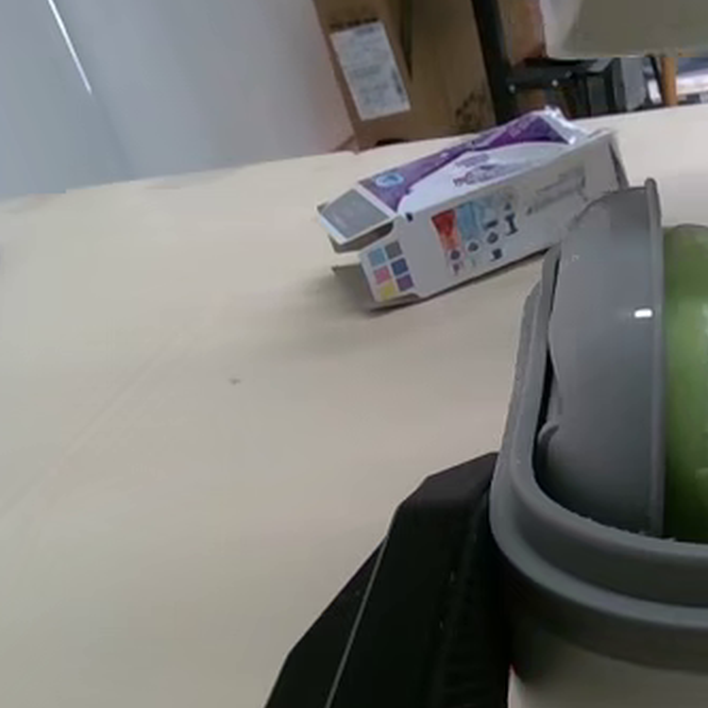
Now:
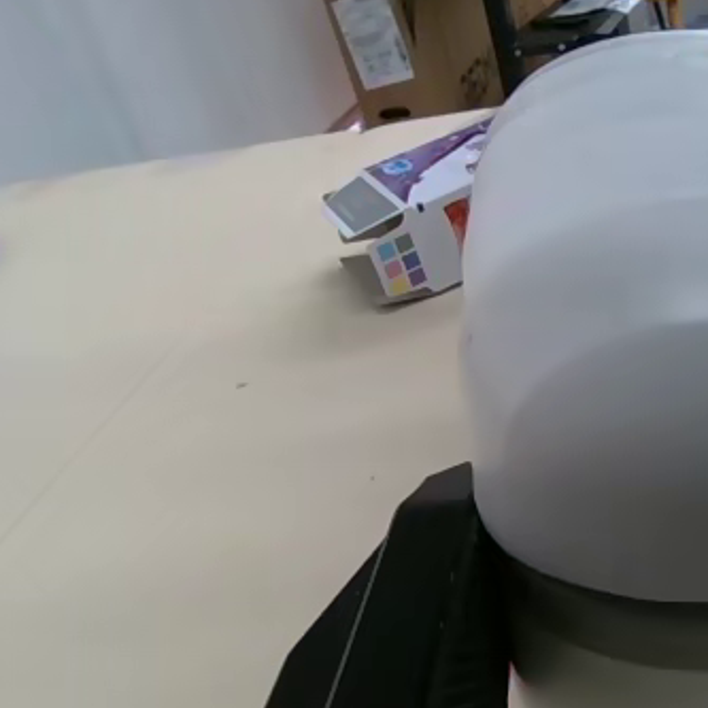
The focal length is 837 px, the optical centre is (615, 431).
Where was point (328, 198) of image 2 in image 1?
[322, 209]
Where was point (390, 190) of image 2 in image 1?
[381, 200]
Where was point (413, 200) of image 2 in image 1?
[402, 210]
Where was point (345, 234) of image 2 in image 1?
[337, 241]
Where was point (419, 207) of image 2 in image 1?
[408, 216]
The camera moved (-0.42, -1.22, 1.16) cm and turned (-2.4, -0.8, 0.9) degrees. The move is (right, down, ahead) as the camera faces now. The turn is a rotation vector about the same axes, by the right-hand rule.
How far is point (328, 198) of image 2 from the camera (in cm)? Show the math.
Match in image 1: (322, 209)
Lens distortion: small
Corrected for the turn = (322, 209) rotated by (2.4, 0.8, -0.9) degrees = (328, 177)
Disparity in y = 177 - 198 = -21 px
Pixels from centre = 177 - 431 = -254 px
Depth = (focal length * move down - pixels from centre * move ahead) / disparity = (837 * (-1.22) - (-254) * 1.16) / (-21) = (-1021.14 - (-294.64)) / (-21) = -726.5 / (-21) = 34.6 cm
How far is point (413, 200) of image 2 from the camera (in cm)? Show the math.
Match in image 1: (402, 210)
Lens distortion: small
Corrected for the turn = (402, 210) rotated by (2.4, 0.8, -0.9) degrees = (408, 176)
Disparity in y = 176 - 200 = -24 px
Pixels from centre = 176 - 431 = -255 px
Depth = (focal length * move down - pixels from centre * move ahead) / disparity = (837 * (-1.22) - (-255) * 1.16) / (-24) = (-1021.14 - (-295.8)) / (-24) = -725.34 / (-24) = 30.2 cm
